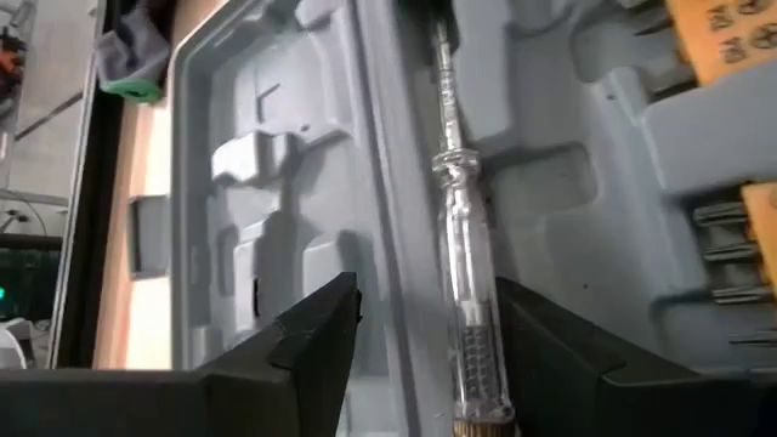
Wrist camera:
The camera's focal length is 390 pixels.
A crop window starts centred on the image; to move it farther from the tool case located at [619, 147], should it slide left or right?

left

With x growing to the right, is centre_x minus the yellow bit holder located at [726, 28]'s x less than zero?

yes

